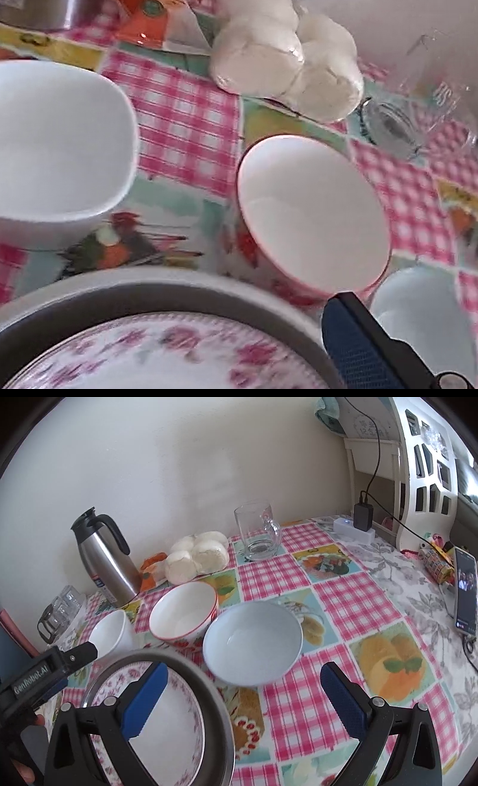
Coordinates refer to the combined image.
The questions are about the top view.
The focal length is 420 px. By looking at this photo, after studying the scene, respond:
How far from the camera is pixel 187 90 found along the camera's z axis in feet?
1.15

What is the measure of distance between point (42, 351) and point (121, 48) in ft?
0.94

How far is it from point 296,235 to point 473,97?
537 mm

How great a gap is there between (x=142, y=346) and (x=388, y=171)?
12.70 inches

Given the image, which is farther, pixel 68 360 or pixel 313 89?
pixel 313 89

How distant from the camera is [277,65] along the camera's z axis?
1.138 feet

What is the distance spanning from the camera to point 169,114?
0.33 m

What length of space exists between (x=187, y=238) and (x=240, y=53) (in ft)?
0.53

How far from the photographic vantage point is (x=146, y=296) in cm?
17.5

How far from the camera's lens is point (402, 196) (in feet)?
1.31

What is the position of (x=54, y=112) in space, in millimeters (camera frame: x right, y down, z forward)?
(-115, -52, 242)

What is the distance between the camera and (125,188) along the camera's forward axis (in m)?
0.20

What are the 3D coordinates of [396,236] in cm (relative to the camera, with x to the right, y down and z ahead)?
(14.4, 3.8, 36.2)

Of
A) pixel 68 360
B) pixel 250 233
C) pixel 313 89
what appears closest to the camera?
pixel 68 360

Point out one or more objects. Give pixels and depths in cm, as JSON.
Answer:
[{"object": "square white bowl", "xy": [34, 148], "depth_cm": 25.7}]

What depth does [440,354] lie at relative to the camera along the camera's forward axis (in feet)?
0.88

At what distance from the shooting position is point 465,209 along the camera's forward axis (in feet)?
1.46

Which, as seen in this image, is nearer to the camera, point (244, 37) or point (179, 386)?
point (179, 386)
